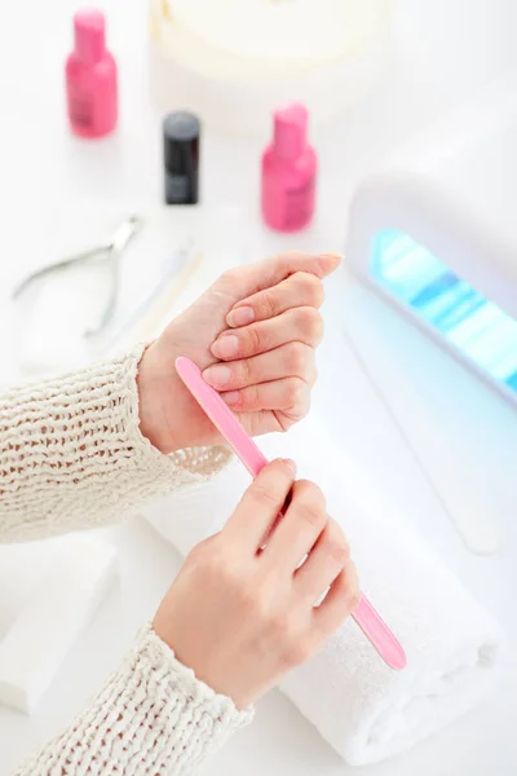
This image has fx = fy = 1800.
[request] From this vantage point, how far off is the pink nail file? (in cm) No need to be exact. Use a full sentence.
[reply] The pink nail file sits 81 cm from the camera.
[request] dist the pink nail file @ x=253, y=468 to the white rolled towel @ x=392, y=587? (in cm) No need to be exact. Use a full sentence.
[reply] The distance of the pink nail file @ x=253, y=468 from the white rolled towel @ x=392, y=587 is about 11 cm.
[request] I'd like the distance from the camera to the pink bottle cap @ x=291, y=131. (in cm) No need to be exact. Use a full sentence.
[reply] In this image, the depth of the pink bottle cap @ x=291, y=131 is roughly 106 cm.
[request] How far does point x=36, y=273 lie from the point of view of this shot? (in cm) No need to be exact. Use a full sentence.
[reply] Point x=36, y=273 has a depth from the camera of 105 cm.
